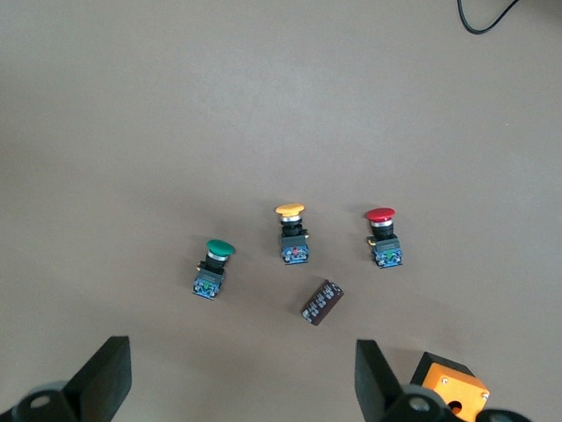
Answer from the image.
Query: What's the camera depth reading for the green-capped button at 213,268? Report lengths in cm.
Result: From the lens, the green-capped button at 213,268 is about 52.9 cm away.
Query: Is it the case that pixel 99,187 lies farther from the camera than pixel 28,401? Answer yes or no.
Result: yes
Query: How much is the distance from pixel 385,297 to the green-capped button at 213,268? Report lengths in cm.
Result: Pixel 385,297 and the green-capped button at 213,268 sit about 25.0 cm from each other.
